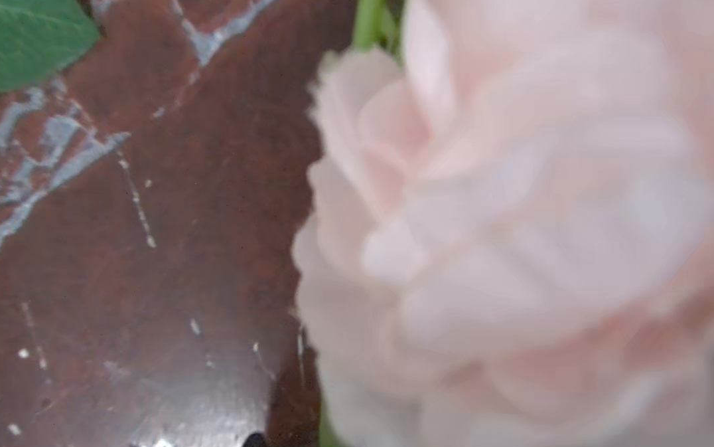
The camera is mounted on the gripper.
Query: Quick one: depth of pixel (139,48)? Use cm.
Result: 8.9 centimeters
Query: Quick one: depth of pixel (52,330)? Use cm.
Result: 10.0 centimeters
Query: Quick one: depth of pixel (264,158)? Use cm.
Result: 9.2 centimeters
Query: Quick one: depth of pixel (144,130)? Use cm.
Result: 9.2 centimeters
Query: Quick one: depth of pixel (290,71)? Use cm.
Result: 8.9 centimeters
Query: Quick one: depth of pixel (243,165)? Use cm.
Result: 9.3 centimeters
